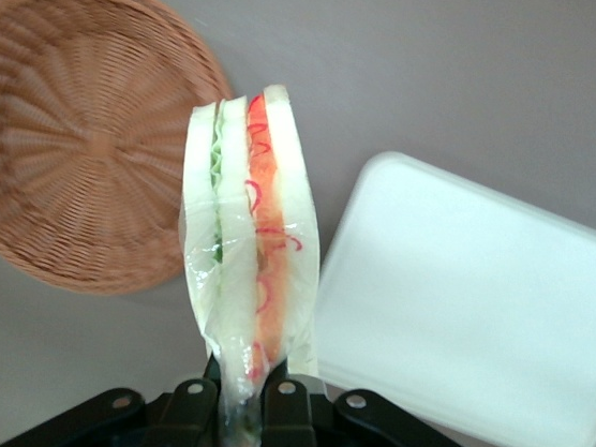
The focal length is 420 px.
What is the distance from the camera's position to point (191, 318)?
1.560 feet

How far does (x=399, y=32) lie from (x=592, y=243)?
30.5 centimetres

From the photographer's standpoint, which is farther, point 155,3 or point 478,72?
point 478,72

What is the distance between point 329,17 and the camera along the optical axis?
410 mm

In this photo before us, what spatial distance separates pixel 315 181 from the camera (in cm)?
44.3

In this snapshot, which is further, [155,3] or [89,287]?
[89,287]

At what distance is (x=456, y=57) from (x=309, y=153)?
0.572 ft

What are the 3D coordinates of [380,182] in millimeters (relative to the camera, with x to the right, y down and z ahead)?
(86, -43, 440)

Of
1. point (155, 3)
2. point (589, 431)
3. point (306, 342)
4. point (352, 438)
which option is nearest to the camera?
point (352, 438)

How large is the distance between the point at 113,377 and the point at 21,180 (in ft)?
0.817

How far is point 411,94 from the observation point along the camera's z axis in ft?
1.395

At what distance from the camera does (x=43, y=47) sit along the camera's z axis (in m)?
0.398

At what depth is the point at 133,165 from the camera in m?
0.424

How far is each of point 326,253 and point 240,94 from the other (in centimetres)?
19.1

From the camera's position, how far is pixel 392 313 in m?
0.471

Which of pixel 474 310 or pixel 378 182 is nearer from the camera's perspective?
pixel 378 182

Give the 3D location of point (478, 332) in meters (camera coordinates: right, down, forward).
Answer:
(0.204, 0.124, 0.475)

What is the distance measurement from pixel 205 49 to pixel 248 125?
0.222 m

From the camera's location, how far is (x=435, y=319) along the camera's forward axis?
0.472 metres

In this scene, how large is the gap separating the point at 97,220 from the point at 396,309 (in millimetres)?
341

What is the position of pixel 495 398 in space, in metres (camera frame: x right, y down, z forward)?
(0.231, 0.205, 0.492)

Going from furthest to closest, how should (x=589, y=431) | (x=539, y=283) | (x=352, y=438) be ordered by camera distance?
(x=589, y=431), (x=539, y=283), (x=352, y=438)

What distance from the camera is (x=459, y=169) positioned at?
44.0 cm
